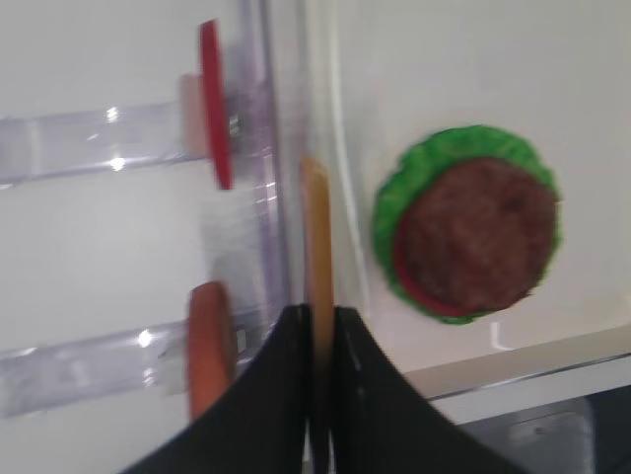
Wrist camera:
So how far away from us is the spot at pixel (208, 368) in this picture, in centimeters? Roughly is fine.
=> Depth: 21 centimeters.
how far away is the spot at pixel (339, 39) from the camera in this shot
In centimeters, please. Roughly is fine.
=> The depth is 30 centimeters.
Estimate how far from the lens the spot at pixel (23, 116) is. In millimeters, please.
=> Roughly 277 millimeters.
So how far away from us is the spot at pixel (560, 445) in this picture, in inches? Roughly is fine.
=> It's roughly 14 inches from the lens.
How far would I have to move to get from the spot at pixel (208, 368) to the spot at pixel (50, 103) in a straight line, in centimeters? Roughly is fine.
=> roughly 18 centimeters
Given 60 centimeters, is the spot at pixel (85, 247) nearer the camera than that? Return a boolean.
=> true
